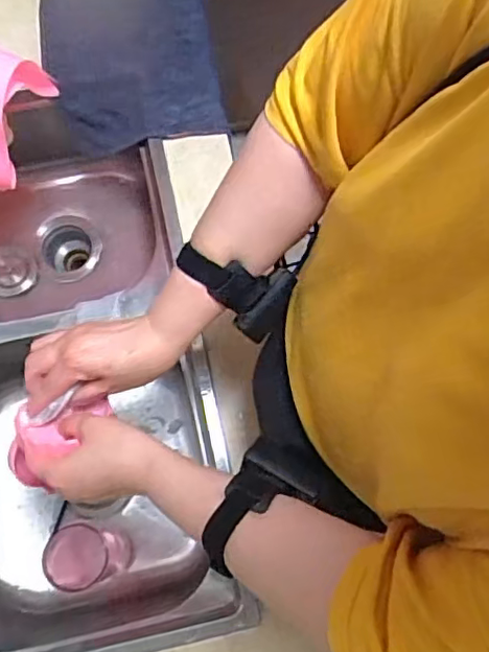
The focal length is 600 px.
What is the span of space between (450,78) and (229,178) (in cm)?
21.6

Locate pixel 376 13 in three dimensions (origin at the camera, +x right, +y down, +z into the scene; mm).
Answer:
(76, -179, 344)

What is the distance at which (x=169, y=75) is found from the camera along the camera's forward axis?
84.5 centimetres

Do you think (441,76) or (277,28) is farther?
(277,28)

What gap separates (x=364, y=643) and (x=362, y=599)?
0.080 feet

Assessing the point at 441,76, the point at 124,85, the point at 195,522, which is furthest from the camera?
the point at 124,85

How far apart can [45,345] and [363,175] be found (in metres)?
0.32

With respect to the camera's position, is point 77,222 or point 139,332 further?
point 77,222

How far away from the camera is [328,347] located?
45.3cm

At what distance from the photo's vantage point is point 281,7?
1384mm

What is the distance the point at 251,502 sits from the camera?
442mm

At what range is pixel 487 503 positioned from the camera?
0.28 meters

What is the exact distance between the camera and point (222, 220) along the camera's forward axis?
48.4cm

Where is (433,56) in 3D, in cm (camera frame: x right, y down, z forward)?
(9.7, -13.8, 30.7)

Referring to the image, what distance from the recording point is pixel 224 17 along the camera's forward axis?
134.3 centimetres

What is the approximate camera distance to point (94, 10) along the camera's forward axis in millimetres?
852

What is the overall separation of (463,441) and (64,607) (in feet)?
2.29

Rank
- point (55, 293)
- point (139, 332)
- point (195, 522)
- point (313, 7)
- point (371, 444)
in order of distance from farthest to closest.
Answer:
point (313, 7) → point (55, 293) → point (139, 332) → point (195, 522) → point (371, 444)

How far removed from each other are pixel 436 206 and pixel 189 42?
0.65 meters

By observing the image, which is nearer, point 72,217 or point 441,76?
point 441,76

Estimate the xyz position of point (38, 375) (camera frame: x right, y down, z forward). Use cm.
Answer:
(-18.1, 4.4, 53.3)

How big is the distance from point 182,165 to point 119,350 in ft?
1.21

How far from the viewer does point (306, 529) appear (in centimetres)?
43.3
